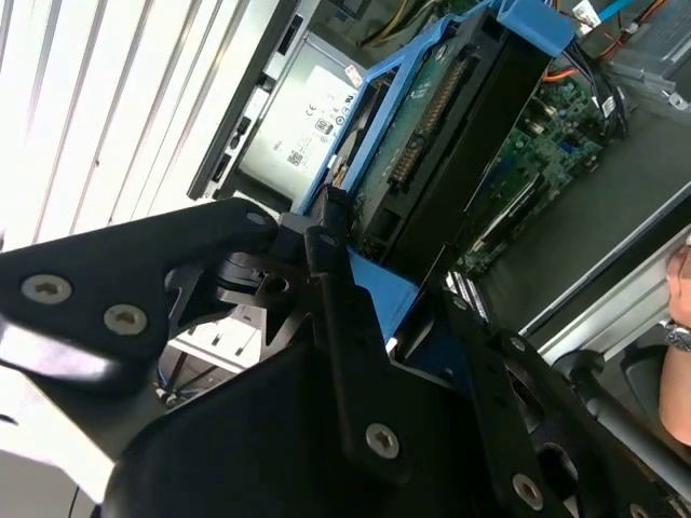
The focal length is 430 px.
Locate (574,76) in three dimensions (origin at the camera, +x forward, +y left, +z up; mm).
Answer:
(437, -238, 186)

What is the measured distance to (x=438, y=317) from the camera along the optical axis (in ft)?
0.39

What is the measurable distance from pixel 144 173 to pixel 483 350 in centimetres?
51.7

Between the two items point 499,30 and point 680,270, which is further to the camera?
point 680,270

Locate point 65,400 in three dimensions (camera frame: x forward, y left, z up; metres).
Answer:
(0.061, 0.040, -0.021)

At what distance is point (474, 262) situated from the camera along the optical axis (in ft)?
1.82

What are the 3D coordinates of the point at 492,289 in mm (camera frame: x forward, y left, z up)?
(523, -183, -40)

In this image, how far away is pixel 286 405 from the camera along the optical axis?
71 mm

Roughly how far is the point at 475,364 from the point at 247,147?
11.23 inches

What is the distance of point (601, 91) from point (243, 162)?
32.2cm

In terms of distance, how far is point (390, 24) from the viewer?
391mm

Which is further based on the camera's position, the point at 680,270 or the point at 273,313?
the point at 680,270

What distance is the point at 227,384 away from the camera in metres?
0.07

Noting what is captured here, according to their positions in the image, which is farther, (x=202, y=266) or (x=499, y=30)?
(x=499, y=30)

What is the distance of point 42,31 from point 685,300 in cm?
82.2

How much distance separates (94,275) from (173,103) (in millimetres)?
463

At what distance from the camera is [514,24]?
0.358ft

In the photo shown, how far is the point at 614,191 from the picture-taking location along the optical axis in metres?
0.41

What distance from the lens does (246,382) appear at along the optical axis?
7.1 cm

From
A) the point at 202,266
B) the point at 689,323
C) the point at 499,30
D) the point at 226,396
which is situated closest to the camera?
the point at 226,396

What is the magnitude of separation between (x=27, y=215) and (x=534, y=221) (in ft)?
2.12

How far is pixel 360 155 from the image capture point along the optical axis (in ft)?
0.57

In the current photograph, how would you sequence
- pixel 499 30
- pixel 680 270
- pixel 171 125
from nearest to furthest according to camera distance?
pixel 499 30 < pixel 171 125 < pixel 680 270
